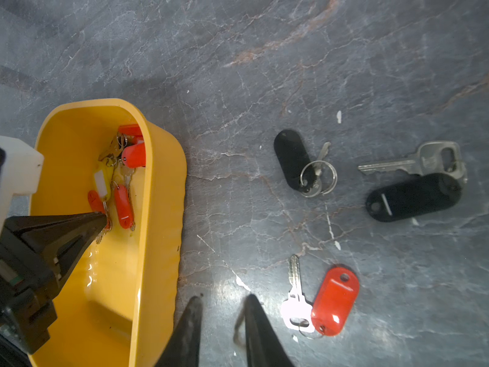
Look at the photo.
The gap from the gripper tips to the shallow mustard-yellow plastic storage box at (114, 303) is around 22.1 cm.
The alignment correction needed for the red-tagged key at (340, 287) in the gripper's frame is 8.4 cm to the right and 4.2 cm down.
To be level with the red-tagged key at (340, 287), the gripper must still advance 4.0 cm.
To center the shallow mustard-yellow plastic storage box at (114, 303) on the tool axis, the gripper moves 13.4 cm to the left and 14.6 cm down.
